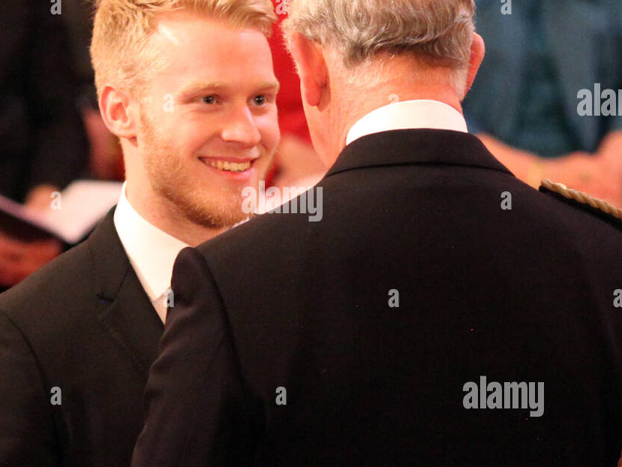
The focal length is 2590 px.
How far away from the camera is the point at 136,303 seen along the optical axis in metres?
3.34

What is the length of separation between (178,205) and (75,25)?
13.5ft

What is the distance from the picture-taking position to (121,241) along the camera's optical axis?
3.44 metres

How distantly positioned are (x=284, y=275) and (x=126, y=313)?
22.4 inches

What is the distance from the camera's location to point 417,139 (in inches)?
114

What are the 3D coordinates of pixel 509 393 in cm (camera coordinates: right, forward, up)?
(22, 282, -17)

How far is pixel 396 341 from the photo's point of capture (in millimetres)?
2829

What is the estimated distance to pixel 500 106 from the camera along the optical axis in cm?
678

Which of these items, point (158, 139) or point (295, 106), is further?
point (295, 106)

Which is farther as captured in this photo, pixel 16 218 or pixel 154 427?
pixel 16 218

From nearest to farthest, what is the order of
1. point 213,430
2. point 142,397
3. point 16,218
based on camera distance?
point 213,430 < point 142,397 < point 16,218

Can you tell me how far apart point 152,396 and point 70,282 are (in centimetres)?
59

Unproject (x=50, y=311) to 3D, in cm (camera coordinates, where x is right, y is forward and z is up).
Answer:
(-33, 327, -10)

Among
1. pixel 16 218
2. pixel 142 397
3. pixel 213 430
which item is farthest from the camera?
pixel 16 218

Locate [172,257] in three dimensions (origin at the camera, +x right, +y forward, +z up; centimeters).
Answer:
(-18, 343, -3)

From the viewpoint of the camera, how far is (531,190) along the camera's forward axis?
300 cm

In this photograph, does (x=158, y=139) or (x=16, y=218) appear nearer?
(x=158, y=139)

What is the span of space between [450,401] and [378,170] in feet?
0.90

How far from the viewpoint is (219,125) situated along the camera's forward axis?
3.42 m

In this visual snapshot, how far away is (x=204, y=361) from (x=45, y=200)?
3950 mm

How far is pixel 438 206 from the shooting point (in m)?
2.90

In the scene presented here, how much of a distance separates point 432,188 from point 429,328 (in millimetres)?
167

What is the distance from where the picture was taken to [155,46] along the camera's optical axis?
11.3 ft
